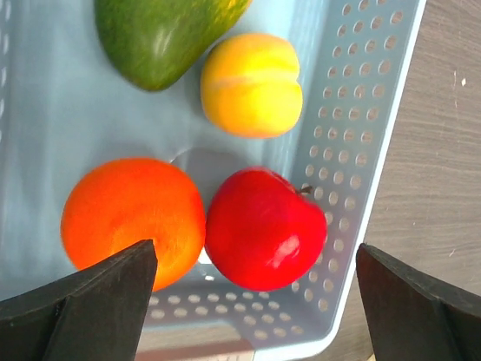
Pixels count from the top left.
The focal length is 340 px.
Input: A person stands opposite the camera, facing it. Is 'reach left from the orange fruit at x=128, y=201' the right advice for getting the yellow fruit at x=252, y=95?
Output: yes
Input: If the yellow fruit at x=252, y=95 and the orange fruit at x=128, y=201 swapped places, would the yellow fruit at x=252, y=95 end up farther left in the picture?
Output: yes
